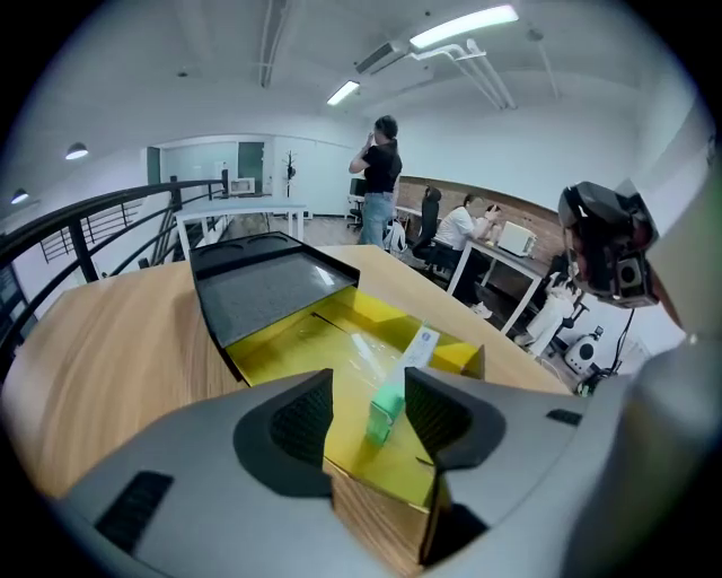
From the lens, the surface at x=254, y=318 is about 0.5 feet away.
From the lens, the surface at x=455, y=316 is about 1.1 feet away.
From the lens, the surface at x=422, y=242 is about 6.2 feet away.
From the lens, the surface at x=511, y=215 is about 6.3 feet away.
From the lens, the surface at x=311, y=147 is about 12.0 feet away.
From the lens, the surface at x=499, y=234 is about 5.0 feet away.
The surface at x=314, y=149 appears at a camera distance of 12.2 feet.
